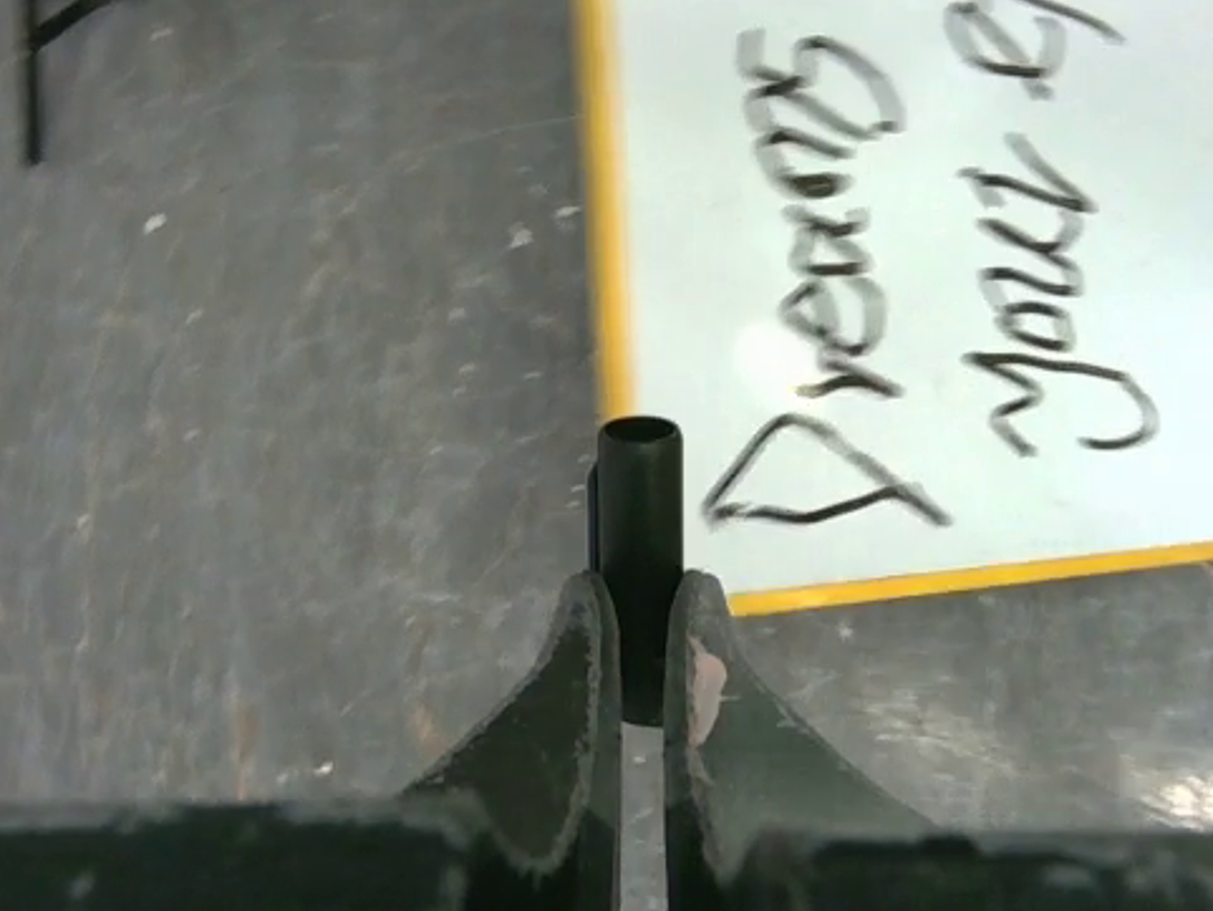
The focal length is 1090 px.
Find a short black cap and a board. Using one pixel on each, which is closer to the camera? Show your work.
Short black cap: pixel (639, 505), depth ~ 13.4 cm
Board: pixel (1141, 152), depth ~ 35.5 cm
Comparison: 13.4 < 35.5
Answer: short black cap
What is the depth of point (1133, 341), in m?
0.347
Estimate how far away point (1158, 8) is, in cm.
36.4
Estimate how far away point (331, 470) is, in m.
0.521
